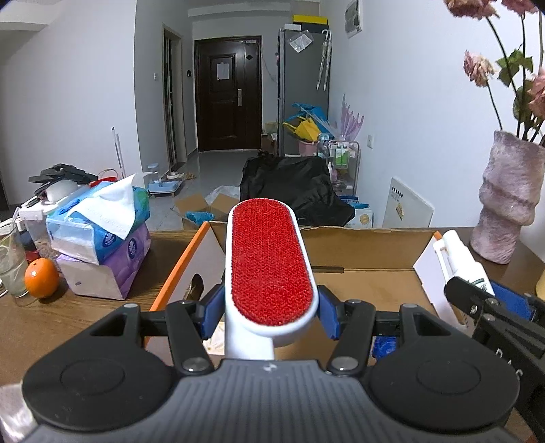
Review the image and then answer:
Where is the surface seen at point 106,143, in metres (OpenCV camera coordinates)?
(-1.703, -0.869, 2.129)

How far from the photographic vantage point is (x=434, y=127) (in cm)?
87.1

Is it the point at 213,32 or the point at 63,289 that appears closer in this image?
the point at 63,289

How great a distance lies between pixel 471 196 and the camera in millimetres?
690

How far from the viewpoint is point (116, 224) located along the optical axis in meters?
0.268

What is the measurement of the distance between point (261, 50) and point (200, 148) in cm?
207.6

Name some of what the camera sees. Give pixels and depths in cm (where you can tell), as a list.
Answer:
- dark wooden table (85, 313): 25.6 cm
- round orange fruit (42, 278)
- clear drinking glass (12, 262)
- white plastic bottle (459, 258): 14.7 cm

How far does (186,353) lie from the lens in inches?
2.54

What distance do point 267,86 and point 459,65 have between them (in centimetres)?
385.0

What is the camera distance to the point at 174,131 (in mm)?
3371

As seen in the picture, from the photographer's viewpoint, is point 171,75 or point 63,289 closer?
point 63,289

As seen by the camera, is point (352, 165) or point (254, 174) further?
point (352, 165)

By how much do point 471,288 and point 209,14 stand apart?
4847mm

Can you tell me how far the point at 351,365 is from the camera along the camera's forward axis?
0.059 metres

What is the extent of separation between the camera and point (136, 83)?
195.3 centimetres

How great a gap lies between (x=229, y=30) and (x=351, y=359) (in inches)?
187.21

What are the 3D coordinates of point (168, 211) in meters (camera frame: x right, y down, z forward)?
(-0.956, -0.150, 2.219)

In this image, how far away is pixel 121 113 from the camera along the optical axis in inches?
79.45
